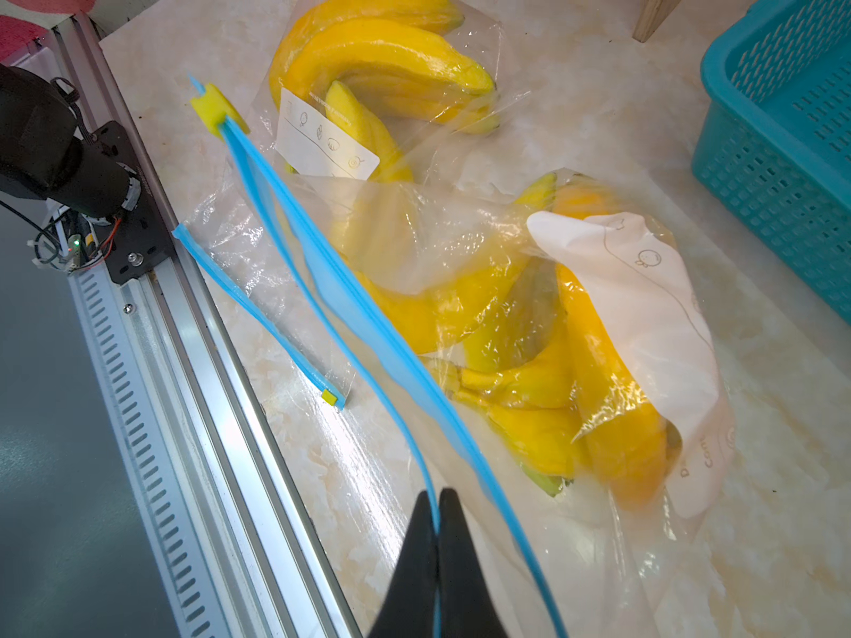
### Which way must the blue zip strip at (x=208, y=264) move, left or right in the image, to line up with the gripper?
Right

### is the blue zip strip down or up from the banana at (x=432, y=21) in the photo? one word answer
Down

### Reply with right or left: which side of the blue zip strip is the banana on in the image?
Right

